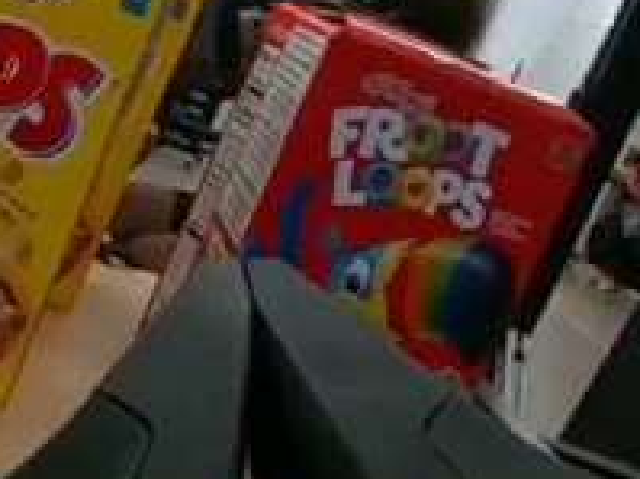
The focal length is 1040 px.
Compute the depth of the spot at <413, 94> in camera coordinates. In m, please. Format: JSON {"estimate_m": 0.251}
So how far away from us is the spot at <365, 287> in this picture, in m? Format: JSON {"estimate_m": 0.264}
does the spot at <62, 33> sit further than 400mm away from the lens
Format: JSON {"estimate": false}
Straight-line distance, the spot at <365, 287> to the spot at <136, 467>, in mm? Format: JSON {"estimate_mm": 201}
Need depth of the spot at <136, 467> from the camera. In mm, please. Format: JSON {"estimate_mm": 64}
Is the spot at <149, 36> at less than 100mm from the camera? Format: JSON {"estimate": false}
